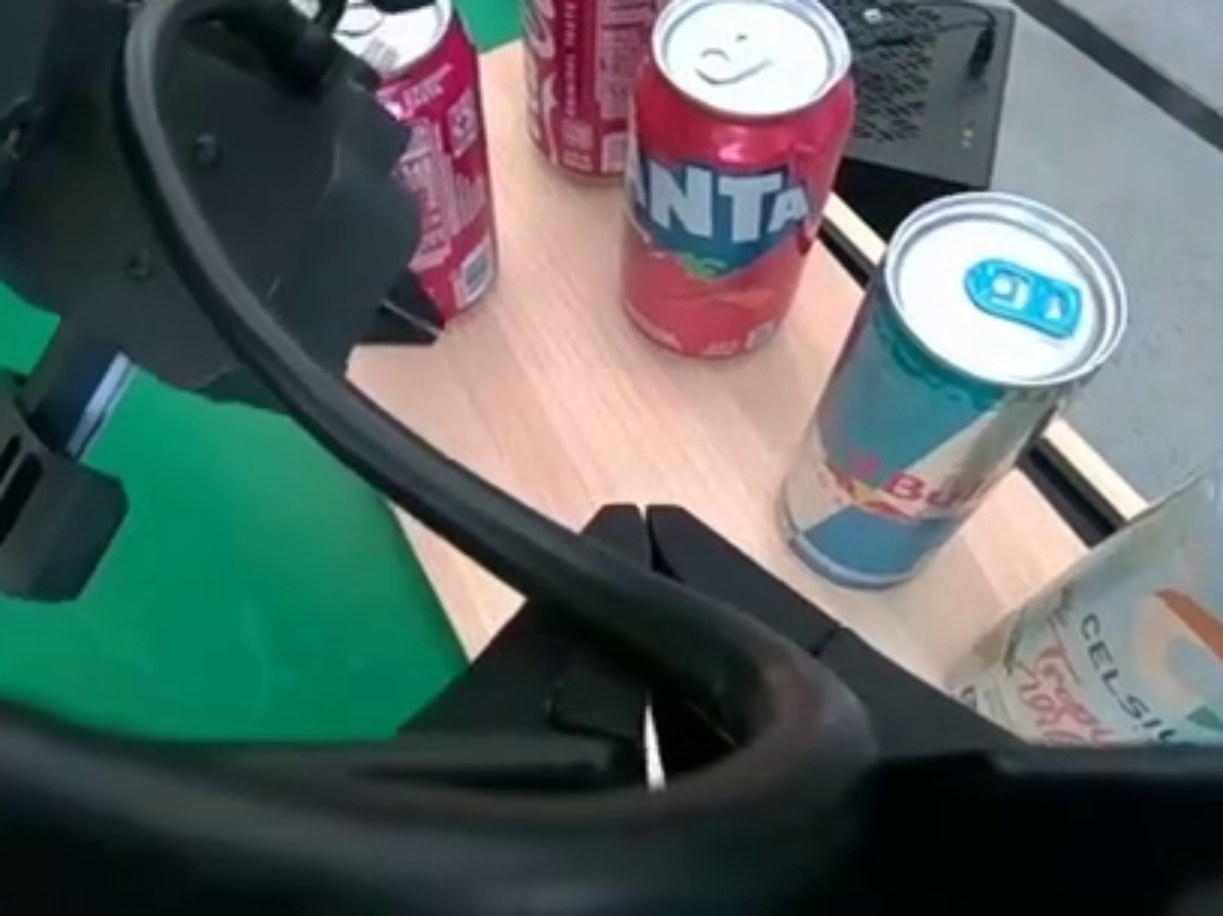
To grasp the blue can at pixel x=993, y=319, the gripper must open about 4.8 centimeters.
In this photo, of the blue can at pixel x=993, y=319 and the red can at pixel x=743, y=94, the more distant one is the red can.
